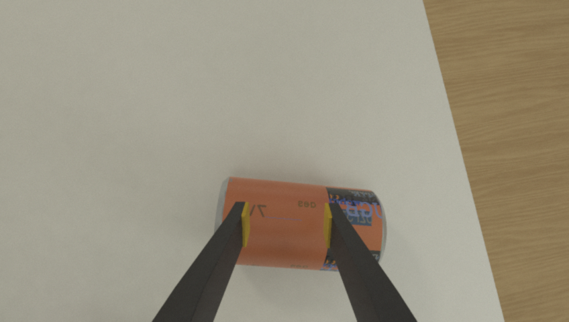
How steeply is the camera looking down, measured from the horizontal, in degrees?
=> 80°
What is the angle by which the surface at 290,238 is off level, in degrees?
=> 15°
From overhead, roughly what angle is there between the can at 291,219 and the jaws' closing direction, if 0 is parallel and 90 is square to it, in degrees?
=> 4°
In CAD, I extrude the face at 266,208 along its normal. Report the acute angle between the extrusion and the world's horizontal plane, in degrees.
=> 71°
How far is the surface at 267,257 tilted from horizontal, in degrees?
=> 44°
